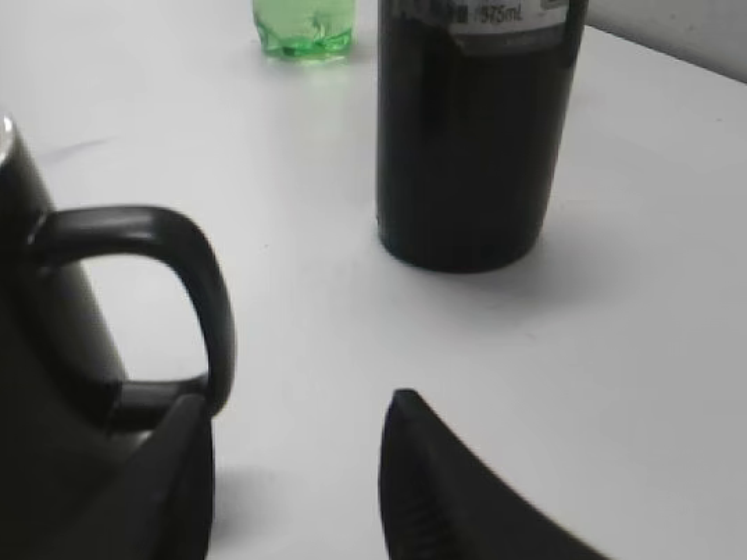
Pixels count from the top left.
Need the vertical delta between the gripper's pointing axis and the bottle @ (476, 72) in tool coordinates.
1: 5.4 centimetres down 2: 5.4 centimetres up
2
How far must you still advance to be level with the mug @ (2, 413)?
1.2 centimetres
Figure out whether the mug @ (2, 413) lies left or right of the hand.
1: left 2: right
1
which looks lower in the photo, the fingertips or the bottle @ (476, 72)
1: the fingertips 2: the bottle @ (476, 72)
1
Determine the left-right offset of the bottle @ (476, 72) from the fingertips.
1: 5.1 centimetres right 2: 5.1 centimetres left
1
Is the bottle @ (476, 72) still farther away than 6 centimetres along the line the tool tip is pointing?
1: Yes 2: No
1
